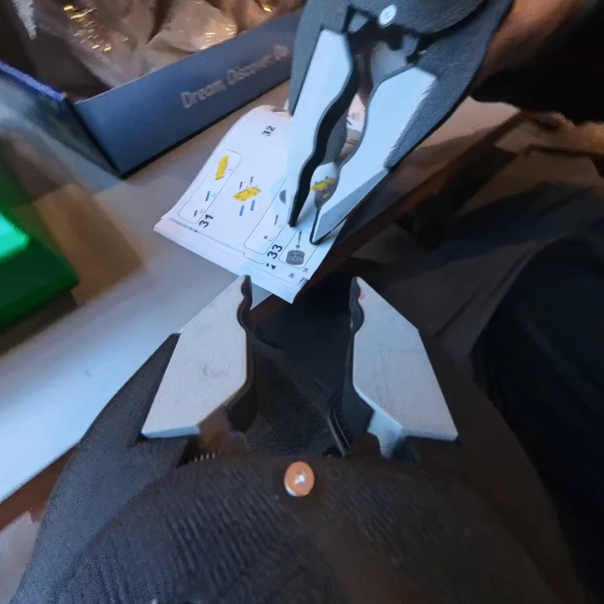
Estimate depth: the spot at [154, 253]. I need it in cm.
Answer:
Its depth is about 18.8 cm.
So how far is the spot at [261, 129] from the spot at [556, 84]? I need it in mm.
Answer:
About 229 mm, straight-line.
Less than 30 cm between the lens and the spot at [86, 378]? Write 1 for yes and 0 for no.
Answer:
1
